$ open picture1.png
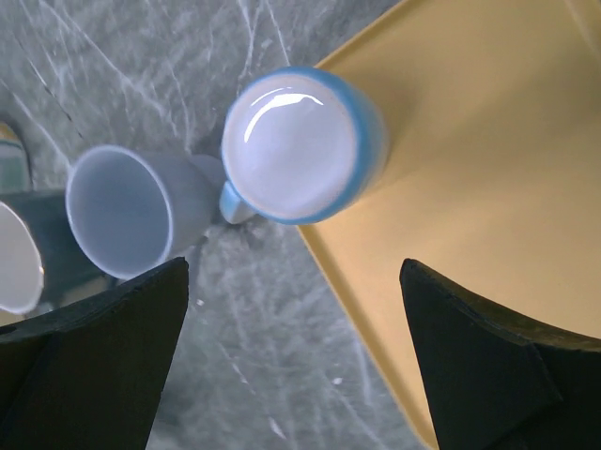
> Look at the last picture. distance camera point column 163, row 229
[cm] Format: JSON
{"result_cm": 27.2}
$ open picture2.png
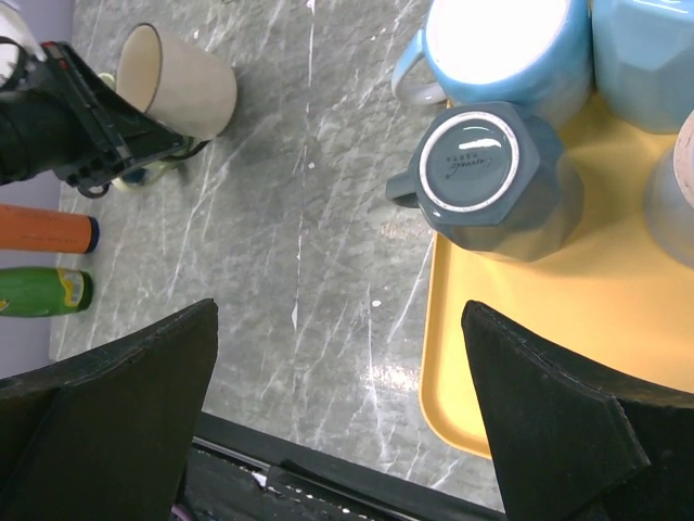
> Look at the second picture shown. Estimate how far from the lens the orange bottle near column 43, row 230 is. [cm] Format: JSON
{"result_cm": 54.0}
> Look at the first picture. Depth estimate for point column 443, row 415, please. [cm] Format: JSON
{"result_cm": 10.4}
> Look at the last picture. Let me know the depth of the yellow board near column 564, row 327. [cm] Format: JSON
{"result_cm": 27.1}
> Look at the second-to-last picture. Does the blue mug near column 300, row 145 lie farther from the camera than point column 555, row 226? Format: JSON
{"result": false}
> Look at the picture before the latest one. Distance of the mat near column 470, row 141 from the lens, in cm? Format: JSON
{"result_cm": 23.9}
